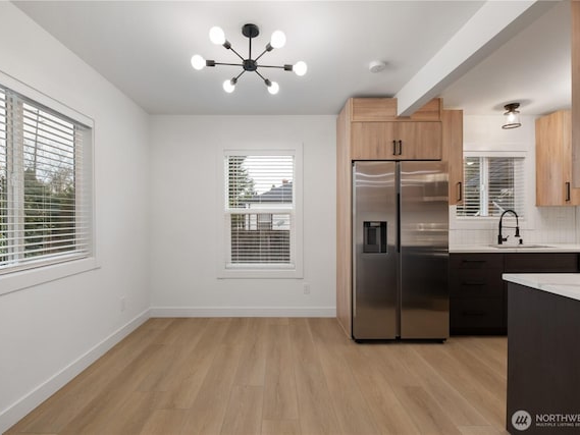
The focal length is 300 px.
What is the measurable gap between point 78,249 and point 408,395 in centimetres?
282

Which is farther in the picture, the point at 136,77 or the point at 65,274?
the point at 136,77

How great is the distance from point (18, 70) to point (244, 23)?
1441 millimetres

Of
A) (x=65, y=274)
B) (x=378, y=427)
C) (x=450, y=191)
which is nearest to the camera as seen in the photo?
(x=378, y=427)

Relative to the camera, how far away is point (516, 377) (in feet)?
5.67

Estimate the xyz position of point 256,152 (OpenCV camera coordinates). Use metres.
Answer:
(-0.43, -0.82, 3.74)

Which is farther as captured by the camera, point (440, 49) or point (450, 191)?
point (450, 191)

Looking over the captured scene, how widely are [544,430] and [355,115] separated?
269cm

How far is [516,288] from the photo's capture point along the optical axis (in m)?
1.72

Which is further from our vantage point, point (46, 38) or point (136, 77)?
point (136, 77)

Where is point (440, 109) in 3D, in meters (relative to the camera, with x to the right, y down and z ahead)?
(1.53, -1.10, 3.12)

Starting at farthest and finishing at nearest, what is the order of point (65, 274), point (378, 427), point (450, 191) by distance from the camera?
point (450, 191) > point (65, 274) > point (378, 427)

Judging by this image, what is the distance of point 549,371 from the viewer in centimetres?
153

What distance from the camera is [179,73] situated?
2.61 meters

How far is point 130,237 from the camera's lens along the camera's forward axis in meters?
3.21

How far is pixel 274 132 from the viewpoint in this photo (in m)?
3.73

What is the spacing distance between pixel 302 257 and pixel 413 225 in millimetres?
1349

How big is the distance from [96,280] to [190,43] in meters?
2.12

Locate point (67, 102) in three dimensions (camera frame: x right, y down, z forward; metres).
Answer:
(-1.70, -0.88, 2.22)

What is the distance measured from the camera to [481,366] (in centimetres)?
259

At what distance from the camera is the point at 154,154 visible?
12.1 ft

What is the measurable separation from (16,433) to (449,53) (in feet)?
12.1

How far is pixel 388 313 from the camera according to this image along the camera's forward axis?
3041mm
